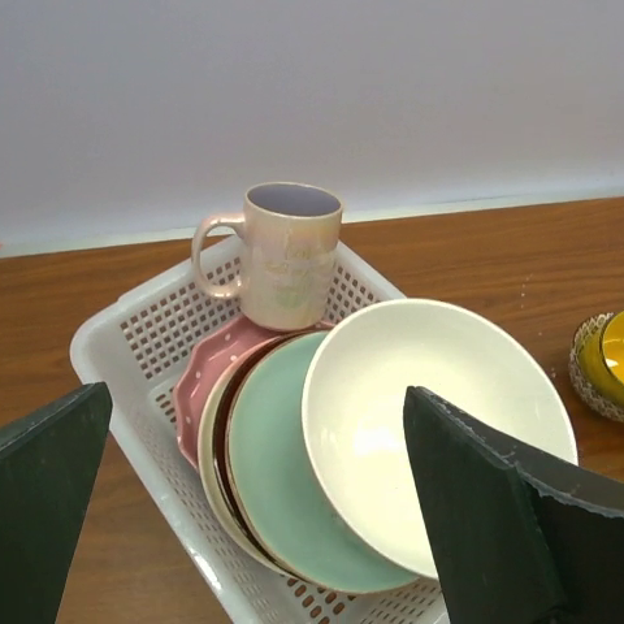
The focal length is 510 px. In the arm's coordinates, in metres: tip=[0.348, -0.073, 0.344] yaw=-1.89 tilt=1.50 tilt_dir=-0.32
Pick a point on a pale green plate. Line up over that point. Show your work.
Pale green plate: at (298, 527)
Where the gripper would land: (272, 588)
Gap right in the image ≈ 0.018 m
Gap up in the image ≈ 0.027 m
Image right, in the arm's axes = (cos(yaw), sin(yaw)) = (cos(-1.89), sin(-1.89)) = (-0.314, -0.949)
Image up, in the arm's axes = (-sin(yaw), cos(yaw)) = (0.949, -0.314)
Move = gap right · image right + gap up · image up = 0.018 · (-0.314, -0.949) + 0.027 · (0.949, -0.314) = (0.020, -0.026) m
New position = tip + move = (0.348, -0.073) + (0.020, -0.026) = (0.368, -0.099) m
Distance to move = √(0.020² + (-0.026)²) = 0.033 m
Lined up to begin with (within 0.02 m)? 0.033 ≥ 0.02, so no
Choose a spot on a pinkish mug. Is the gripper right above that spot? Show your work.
Pinkish mug: at (287, 224)
Where the gripper would land: (272, 588)
Gap right in the image ≈ 0.013 m
Gap up in the image ≈ 0.237 m
Image right, in the arm's axes = (cos(yaw), sin(yaw)) = (cos(-1.89), sin(-1.89)) = (-0.314, -0.949)
Image up, in the arm's axes = (-sin(yaw), cos(yaw)) = (0.949, -0.314)
Move = gap right · image right + gap up · image up = 0.013 · (-0.314, -0.949) + 0.237 · (0.949, -0.314) = (0.221, -0.087) m
New position = tip + move = (0.348, -0.073) + (0.221, -0.087) = (0.569, -0.160) m
Distance to move = √(0.221² + (-0.087)²) = 0.238 m
Lined up (within 0.02 m)? 0.238 ≥ 0.02, so no
